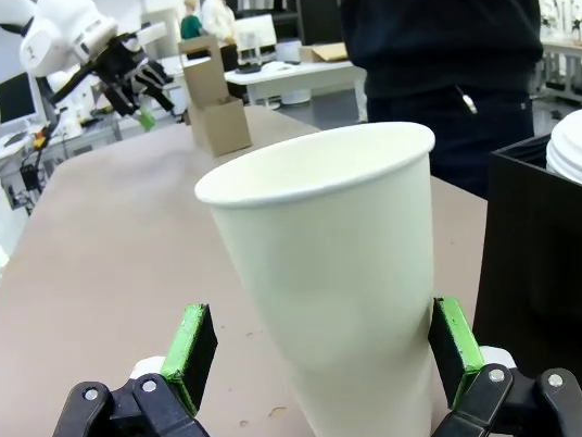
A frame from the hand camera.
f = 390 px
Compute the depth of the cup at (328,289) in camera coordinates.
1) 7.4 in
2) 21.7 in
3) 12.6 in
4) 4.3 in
4)
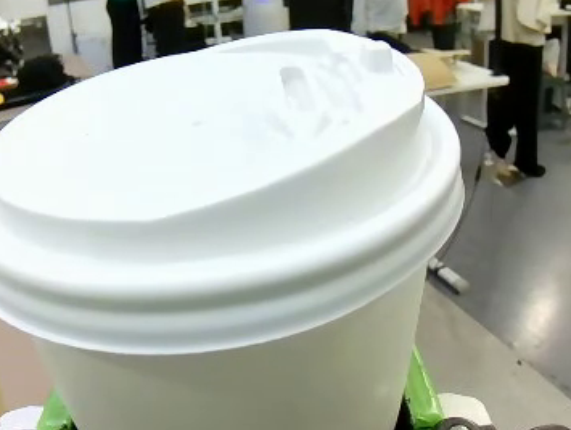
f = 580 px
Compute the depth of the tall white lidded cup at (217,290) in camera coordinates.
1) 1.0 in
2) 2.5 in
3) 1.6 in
2)
